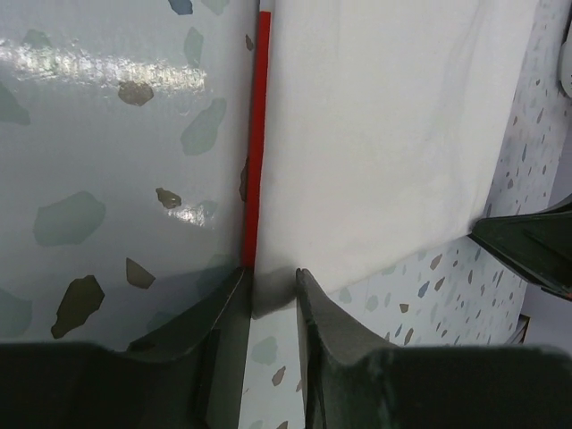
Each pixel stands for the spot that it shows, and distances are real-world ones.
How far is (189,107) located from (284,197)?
0.052m

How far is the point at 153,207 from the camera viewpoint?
117 mm

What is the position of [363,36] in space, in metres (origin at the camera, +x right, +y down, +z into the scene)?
(0.033, -0.082, 0.157)

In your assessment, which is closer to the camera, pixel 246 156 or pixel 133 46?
pixel 133 46

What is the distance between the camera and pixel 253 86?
5.23 inches

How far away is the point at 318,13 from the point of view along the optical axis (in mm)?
135

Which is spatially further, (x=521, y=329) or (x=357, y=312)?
(x=521, y=329)

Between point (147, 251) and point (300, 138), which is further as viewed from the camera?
point (300, 138)

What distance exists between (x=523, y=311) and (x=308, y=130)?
717 mm

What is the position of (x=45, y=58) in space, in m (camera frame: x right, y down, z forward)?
(-0.063, -0.041, 0.089)

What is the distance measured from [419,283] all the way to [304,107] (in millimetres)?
200

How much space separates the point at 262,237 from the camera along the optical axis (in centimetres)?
14.5

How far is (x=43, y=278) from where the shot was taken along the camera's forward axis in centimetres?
10.0

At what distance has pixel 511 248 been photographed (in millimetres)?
287

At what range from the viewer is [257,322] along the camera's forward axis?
16.5cm

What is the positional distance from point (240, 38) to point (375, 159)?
9.3 centimetres

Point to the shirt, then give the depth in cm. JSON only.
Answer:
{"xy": [375, 133], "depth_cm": 18.0}

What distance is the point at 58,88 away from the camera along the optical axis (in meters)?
0.092
